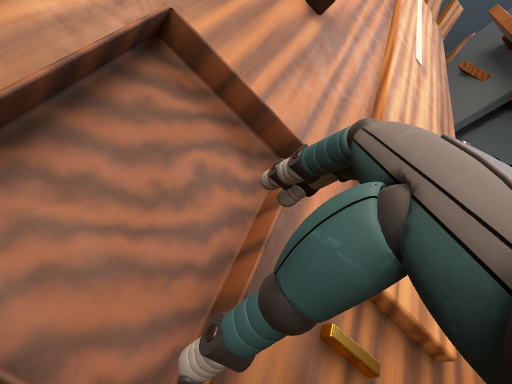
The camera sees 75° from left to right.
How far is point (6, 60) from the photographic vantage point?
24.0 centimetres

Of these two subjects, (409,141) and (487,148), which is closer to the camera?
(409,141)

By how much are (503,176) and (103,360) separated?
222mm

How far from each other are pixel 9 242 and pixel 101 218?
0.054 meters

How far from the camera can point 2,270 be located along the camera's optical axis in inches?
7.41

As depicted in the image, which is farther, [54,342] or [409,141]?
[54,342]

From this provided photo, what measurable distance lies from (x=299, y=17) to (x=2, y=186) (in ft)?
1.824

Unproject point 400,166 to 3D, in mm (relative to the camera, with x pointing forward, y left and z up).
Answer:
(81, -35, 6)

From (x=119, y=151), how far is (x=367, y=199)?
9.13 inches

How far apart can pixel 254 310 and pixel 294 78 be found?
17.99 inches

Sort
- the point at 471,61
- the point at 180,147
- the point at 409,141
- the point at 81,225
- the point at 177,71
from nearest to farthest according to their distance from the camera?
the point at 409,141
the point at 81,225
the point at 180,147
the point at 177,71
the point at 471,61

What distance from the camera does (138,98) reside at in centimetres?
29.7

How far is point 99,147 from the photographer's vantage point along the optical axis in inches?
10.03

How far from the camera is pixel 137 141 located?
0.913ft

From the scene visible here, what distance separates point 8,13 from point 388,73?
2.220 ft

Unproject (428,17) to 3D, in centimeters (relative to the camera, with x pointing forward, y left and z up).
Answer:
(135.6, -69.6, 70.4)

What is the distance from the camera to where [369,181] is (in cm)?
9.2

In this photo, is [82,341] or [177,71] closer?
[82,341]

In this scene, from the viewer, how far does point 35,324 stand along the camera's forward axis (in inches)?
7.41

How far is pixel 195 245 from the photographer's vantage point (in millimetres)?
274

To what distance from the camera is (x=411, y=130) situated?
9.3cm

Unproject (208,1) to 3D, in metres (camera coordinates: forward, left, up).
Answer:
(0.436, 0.062, 0.247)

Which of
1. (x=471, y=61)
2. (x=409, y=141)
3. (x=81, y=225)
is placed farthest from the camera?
(x=471, y=61)
